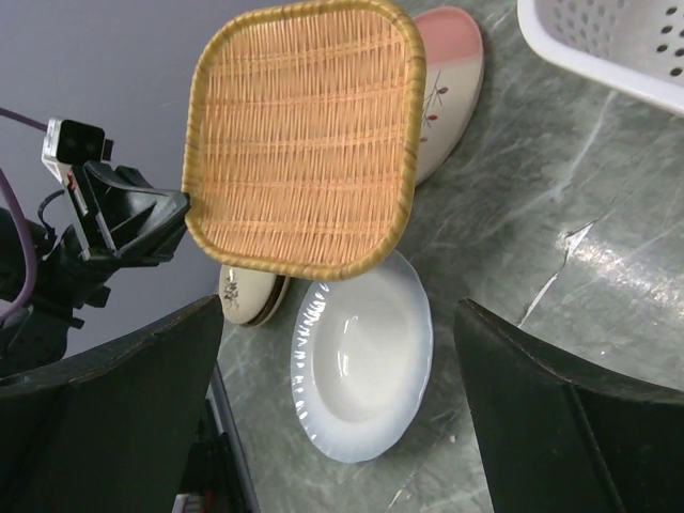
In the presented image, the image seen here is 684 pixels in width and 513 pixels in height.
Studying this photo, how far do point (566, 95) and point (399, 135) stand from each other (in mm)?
132

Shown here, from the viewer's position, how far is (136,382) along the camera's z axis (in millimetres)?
91

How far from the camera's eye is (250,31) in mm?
324

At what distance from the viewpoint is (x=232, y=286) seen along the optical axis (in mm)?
604

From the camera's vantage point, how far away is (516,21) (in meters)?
0.354

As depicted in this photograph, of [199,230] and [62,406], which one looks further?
[199,230]

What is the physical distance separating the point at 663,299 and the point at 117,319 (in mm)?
771

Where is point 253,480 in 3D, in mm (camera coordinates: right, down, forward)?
(-113, 266, 490)

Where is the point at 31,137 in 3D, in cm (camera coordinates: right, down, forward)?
(-42.9, -15.8, 55.9)

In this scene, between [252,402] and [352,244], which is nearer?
[352,244]

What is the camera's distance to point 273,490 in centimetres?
45.5

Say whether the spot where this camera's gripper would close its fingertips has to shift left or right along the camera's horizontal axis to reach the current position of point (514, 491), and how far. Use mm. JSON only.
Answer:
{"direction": "right", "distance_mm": 42}

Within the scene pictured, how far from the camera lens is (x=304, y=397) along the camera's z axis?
392 mm

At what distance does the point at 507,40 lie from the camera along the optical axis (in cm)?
35.8

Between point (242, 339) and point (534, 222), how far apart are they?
0.453m

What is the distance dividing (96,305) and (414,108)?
0.382m

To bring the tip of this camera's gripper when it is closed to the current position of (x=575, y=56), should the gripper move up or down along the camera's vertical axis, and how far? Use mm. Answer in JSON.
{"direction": "up", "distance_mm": 115}

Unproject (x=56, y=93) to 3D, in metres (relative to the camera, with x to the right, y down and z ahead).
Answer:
(-0.389, -0.213, 0.549)

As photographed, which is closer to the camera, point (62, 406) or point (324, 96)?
point (62, 406)

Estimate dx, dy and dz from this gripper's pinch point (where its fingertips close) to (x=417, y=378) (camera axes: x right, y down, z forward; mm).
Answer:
(53, 69, 144)

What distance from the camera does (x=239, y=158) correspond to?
33.8 centimetres

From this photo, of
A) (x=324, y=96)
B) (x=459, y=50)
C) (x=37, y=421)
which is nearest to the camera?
(x=37, y=421)

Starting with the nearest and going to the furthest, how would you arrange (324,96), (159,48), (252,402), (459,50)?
1. (324,96)
2. (459,50)
3. (252,402)
4. (159,48)

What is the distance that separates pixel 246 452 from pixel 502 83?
1.632 ft

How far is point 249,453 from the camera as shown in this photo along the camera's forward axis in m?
0.515

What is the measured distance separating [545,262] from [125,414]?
0.265 meters

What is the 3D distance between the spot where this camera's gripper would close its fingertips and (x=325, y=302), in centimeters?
26.9
